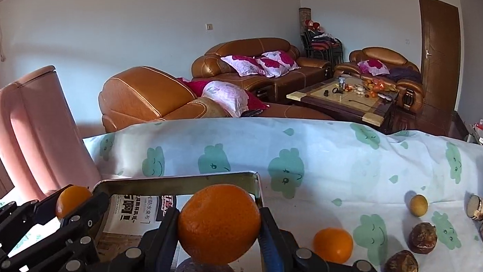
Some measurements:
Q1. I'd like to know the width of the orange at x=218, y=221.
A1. approx. 4.3 centimetres

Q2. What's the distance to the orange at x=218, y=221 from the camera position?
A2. approx. 9.4 centimetres

